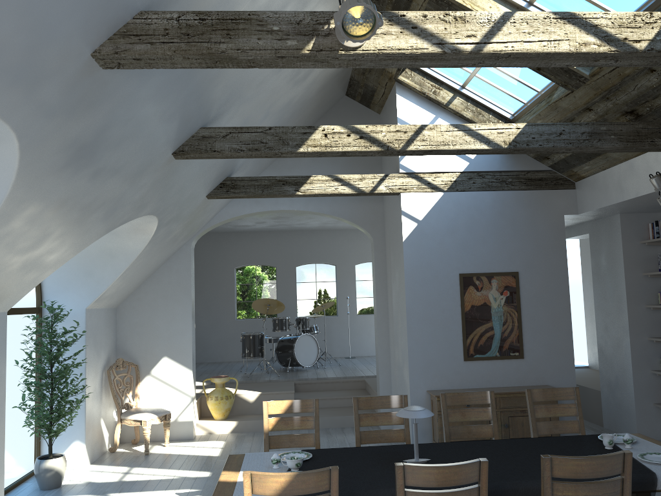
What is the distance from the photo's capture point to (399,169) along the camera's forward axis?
23.0 ft

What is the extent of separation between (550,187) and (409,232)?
1.88 m

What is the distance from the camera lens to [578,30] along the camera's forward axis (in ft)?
10.1

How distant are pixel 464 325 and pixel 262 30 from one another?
15.8 ft

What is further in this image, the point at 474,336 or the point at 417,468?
the point at 474,336

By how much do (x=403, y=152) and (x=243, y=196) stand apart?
2.53 m

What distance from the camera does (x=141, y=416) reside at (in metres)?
7.09

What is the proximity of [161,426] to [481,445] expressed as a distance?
5074mm

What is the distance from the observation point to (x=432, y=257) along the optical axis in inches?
273

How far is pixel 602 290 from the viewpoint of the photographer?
7.59 m

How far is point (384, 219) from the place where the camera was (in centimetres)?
823

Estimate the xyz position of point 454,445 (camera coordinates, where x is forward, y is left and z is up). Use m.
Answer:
(4.12, -0.89, -1.42)

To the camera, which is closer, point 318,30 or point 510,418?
point 318,30

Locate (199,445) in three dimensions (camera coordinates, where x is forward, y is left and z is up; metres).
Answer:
(7.39, 1.69, -2.55)

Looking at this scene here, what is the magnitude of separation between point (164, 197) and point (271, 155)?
4.34 feet

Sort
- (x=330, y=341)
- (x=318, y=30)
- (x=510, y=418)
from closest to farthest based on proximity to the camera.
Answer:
1. (x=318, y=30)
2. (x=510, y=418)
3. (x=330, y=341)

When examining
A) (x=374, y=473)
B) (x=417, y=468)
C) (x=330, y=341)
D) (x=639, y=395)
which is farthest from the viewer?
(x=330, y=341)

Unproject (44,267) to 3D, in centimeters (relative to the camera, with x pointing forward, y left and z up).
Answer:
(470, 234, -16)

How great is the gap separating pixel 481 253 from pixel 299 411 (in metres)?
3.31

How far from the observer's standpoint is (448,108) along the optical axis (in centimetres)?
705

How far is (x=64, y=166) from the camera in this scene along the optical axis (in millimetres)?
3612

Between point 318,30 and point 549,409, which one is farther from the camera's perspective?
point 549,409

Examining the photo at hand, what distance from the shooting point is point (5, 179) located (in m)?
3.27
